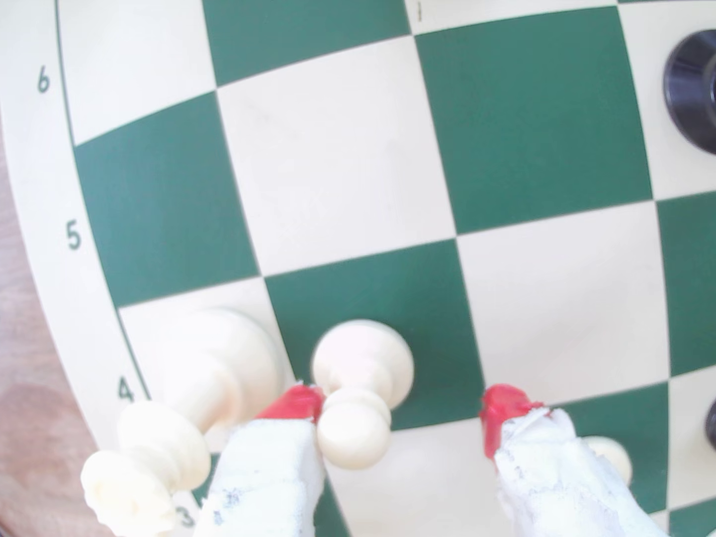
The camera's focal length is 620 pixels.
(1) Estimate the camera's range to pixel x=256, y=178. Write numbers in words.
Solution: eleven centimetres
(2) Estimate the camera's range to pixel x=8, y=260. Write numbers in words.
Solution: thirteen centimetres
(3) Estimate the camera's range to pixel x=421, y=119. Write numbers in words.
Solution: ten centimetres
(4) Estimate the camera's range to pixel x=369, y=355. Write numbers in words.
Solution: eleven centimetres
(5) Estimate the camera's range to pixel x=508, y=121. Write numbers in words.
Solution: ten centimetres
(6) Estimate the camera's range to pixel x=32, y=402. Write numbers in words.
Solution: fourteen centimetres
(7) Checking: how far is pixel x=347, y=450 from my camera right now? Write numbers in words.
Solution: nine centimetres
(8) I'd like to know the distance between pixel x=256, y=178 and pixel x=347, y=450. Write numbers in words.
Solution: five centimetres
